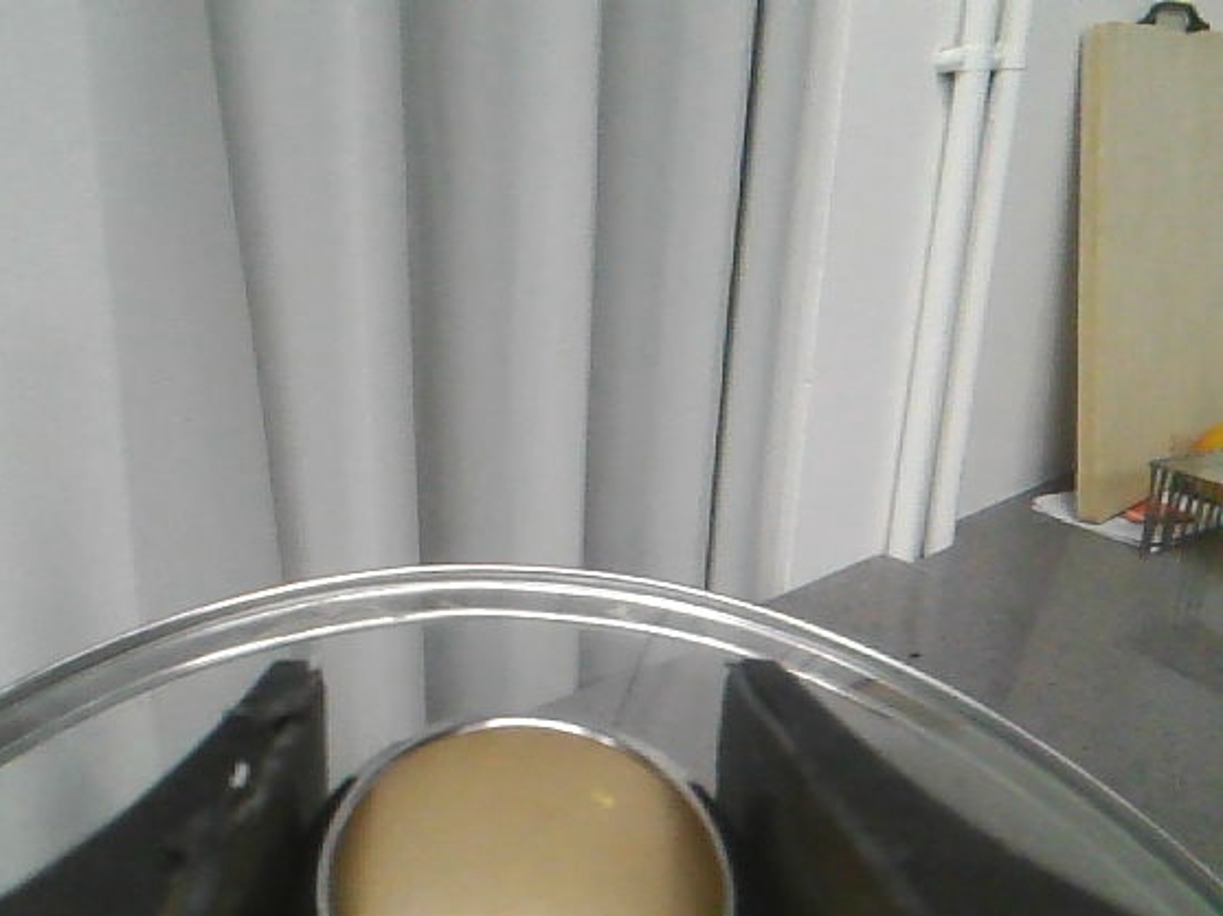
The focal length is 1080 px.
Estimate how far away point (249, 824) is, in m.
0.09
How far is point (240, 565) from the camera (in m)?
0.49
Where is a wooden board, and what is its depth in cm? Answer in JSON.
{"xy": [1151, 82], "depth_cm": 86.7}
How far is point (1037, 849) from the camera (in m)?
0.20
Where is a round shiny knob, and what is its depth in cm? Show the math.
Location: (528, 888)
Endpoints: (317, 885), (732, 885)
Span in pixels = 732 - 317 = 415 px
Actual span ≈ 3.7 cm
Distance from the camera = focal length * actual span / span in pixels = 1080 * 3.7 / 415 = 9.6 cm
